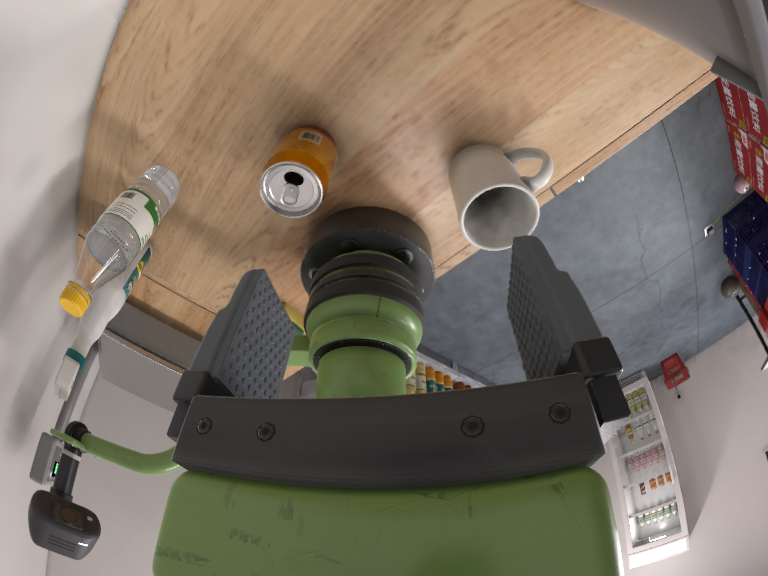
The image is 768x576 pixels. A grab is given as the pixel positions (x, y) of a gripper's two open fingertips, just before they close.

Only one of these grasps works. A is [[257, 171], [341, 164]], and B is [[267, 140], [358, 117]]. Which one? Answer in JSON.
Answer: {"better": "A", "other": "slips"}

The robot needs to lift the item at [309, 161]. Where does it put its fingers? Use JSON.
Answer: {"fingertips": [[258, 155], [338, 190]]}

